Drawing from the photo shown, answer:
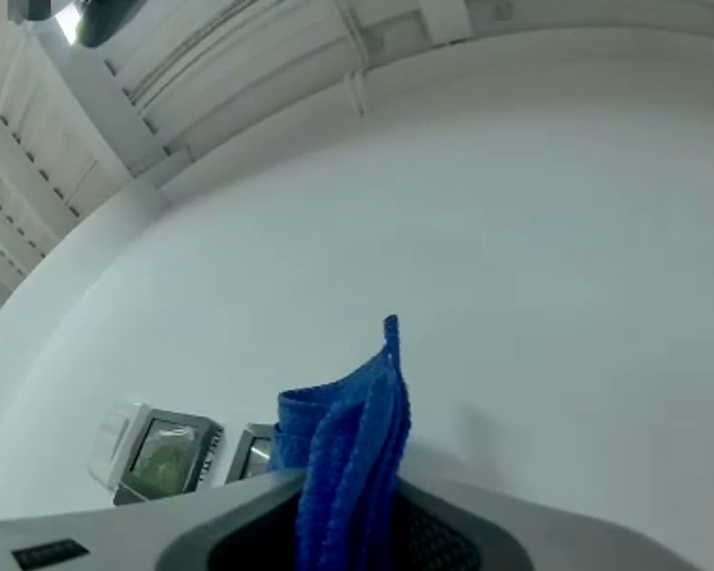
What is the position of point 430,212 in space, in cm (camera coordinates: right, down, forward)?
(6.7, -6.9, 25.7)

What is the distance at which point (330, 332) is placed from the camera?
0.639 feet

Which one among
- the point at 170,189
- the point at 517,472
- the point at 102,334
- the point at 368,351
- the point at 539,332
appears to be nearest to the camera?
the point at 517,472

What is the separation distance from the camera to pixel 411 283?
0.195 meters

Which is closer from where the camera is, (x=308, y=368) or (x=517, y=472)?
(x=517, y=472)

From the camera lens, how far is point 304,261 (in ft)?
0.947

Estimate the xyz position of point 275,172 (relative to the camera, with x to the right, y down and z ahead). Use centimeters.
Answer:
(-19.2, -27.3, 66.4)

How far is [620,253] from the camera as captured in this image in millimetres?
133

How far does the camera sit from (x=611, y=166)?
19.5 centimetres

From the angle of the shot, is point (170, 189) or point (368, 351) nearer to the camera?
point (368, 351)

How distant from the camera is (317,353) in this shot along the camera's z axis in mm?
185

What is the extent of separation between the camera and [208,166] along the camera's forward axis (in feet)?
3.930

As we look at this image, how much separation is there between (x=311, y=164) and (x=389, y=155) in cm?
20.1

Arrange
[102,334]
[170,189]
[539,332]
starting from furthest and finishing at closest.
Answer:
[170,189] → [102,334] → [539,332]

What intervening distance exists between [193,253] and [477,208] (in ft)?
1.570

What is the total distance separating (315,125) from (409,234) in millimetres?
942

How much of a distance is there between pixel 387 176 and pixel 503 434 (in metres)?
0.339

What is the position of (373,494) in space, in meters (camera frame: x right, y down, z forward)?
(0.005, 0.065, 0.074)

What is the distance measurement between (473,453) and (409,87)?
3.493 ft

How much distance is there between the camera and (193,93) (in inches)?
51.55

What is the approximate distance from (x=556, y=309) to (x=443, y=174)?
22.6 cm

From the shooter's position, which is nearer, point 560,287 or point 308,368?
point 560,287

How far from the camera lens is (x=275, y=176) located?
63.1 cm
